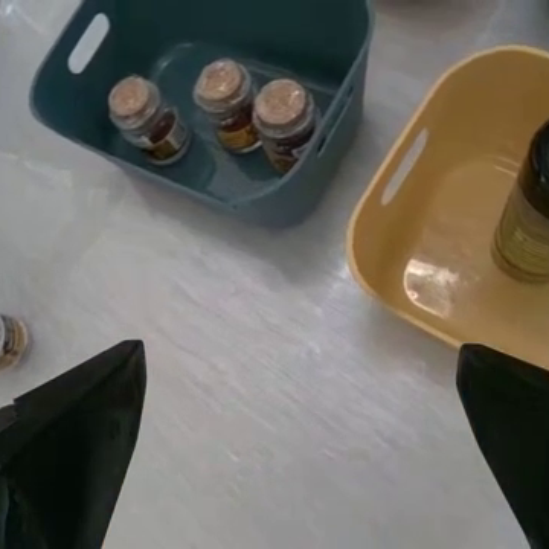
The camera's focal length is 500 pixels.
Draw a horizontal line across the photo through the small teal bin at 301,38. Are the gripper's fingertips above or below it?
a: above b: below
b

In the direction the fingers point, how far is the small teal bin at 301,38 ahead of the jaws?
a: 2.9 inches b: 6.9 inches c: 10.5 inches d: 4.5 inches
c

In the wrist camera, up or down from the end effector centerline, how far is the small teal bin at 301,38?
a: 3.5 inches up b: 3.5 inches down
a

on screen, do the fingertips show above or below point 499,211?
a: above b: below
b

